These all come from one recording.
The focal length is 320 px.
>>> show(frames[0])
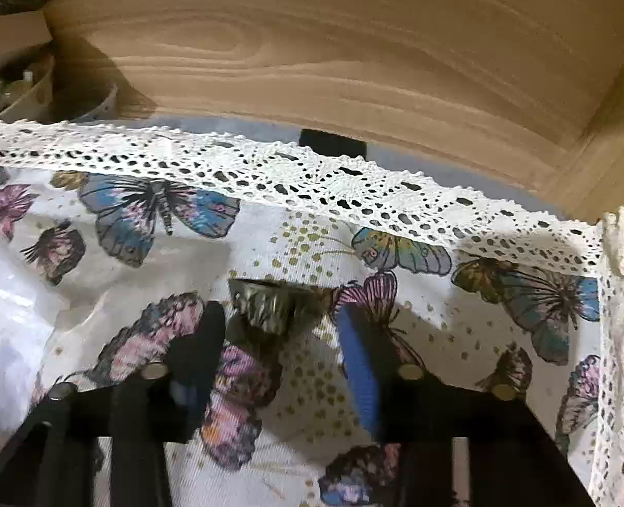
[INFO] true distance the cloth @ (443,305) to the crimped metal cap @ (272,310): 3.3 in
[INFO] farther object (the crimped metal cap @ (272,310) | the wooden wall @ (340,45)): The wooden wall
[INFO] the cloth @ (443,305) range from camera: 5.8 in
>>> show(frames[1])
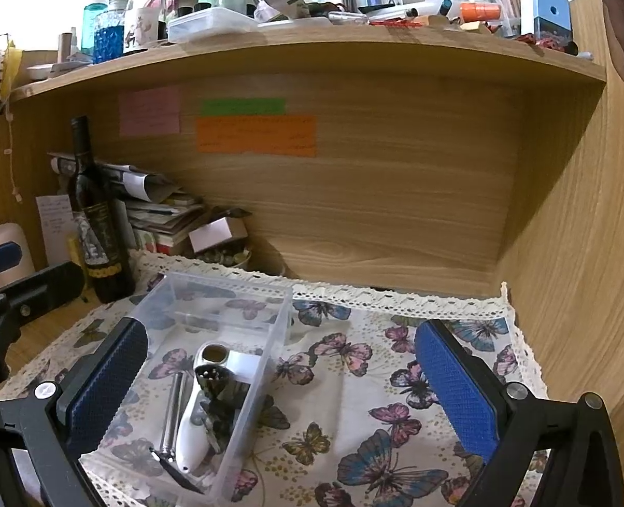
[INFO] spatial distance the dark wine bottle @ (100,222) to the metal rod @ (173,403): 10.9 in
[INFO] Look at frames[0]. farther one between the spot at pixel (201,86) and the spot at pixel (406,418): The spot at pixel (201,86)
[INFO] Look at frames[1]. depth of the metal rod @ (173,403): 10.5 in
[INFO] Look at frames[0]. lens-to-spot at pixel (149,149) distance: 5.7 in
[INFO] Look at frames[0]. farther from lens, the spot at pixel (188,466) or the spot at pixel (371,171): The spot at pixel (371,171)
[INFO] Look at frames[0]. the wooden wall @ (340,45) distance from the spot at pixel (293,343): 6.6 in
